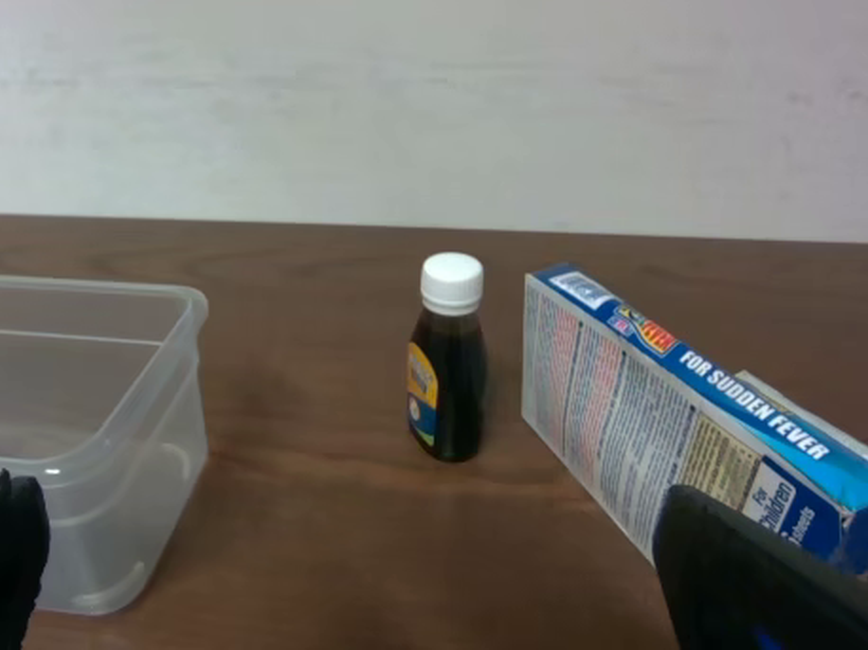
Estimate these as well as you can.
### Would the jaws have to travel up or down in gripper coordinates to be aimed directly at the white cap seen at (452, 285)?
Shift down.

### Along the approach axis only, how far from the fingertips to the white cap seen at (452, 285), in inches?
Something like 7.7 inches.

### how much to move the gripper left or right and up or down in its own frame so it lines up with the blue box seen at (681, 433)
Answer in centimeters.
Shift 12.7 centimeters to the right and 7.1 centimeters down.

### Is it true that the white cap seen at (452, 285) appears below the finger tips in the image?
No.

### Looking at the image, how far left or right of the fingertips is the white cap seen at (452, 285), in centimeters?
Maybe 4.6 centimeters to the right.

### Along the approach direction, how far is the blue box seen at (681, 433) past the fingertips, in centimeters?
Still 12.3 centimeters.

